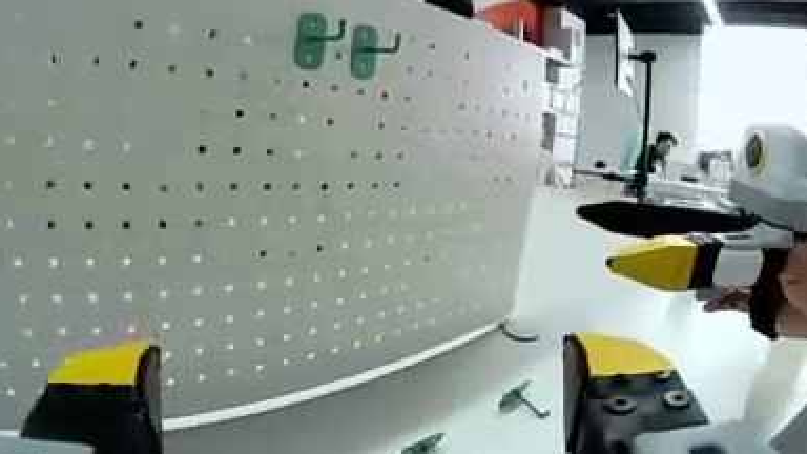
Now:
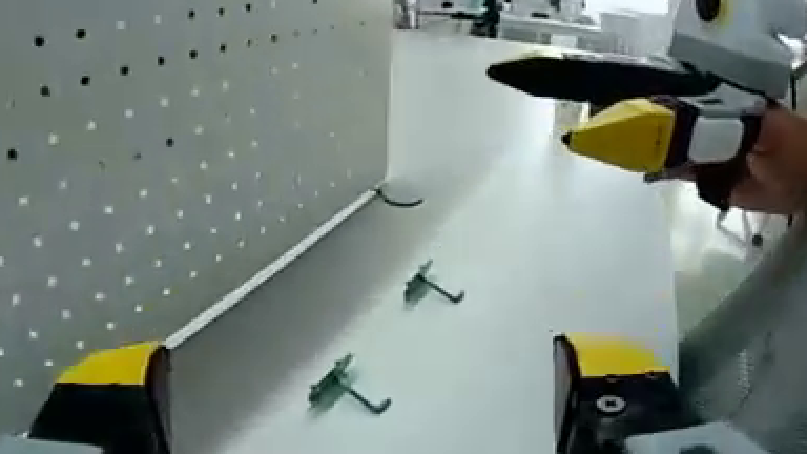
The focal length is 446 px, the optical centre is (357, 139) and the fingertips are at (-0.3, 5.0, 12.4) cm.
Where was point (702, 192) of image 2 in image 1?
[754, 323]
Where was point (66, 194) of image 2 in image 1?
[236, 263]
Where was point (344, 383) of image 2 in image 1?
out of view
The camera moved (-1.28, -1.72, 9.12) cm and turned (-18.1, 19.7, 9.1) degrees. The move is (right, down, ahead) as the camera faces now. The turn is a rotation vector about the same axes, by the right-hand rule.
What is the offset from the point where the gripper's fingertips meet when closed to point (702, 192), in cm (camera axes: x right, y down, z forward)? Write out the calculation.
Match in image 1: (754, 323)
Lens distortion: too large to triangulate
Depth ≈ 23.9 cm
Right of the camera ≈ 24.0 cm
Down from the camera ≈ 3.6 cm
From the fingertips = (right, down, depth) − fingertips = (24.0, 3.6, 23.9) − (-0.3, 5.0, 12.4) = (24.3, -1.4, 11.5) cm
If I closed now, would that point be between the fingertips? no
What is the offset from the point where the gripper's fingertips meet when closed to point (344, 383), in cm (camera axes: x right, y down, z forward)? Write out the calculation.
Match in image 1: out of view, so can't triangulate
Depth ≈ 26.5 cm
Right of the camera ≈ -0.9 cm
Down from the camera ≈ 16.2 cm
From the fingertips = (right, down, depth) − fingertips = (-0.9, 16.2, 26.5) − (-0.3, 5.0, 12.4) = (-0.6, 11.2, 14.1) cm
If I closed now, would that point be between the fingertips? no
